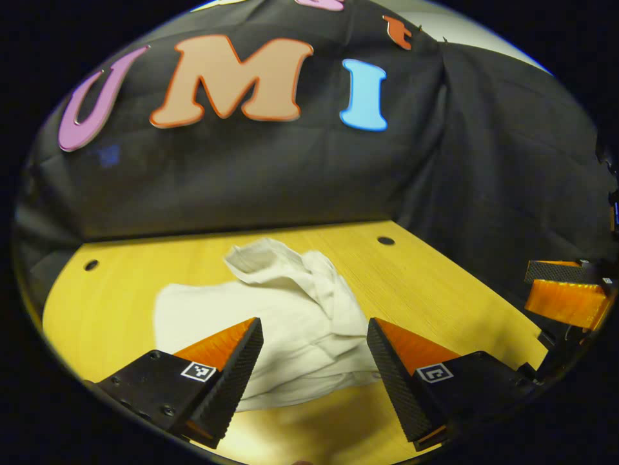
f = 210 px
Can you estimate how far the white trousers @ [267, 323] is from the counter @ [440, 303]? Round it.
~34 cm
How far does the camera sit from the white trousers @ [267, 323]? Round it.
~24 cm
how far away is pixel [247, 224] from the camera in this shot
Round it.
~51 cm
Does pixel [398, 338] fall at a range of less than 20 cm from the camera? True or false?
True
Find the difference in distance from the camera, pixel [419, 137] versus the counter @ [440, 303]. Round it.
~20 cm
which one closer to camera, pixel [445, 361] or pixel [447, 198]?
Pixel [445, 361]
